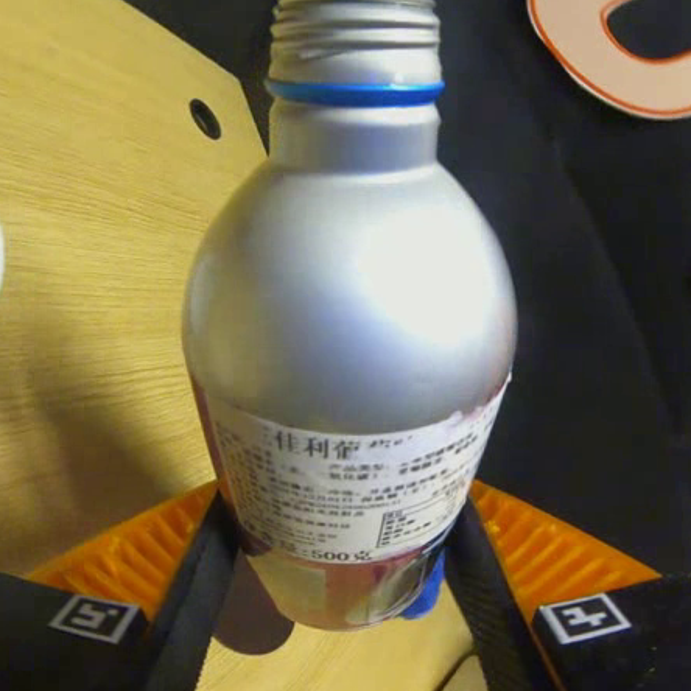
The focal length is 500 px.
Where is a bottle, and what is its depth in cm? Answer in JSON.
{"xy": [350, 324], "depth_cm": 7.1}
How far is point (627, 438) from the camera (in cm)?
40.2
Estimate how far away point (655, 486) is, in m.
0.381
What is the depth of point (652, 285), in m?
0.400
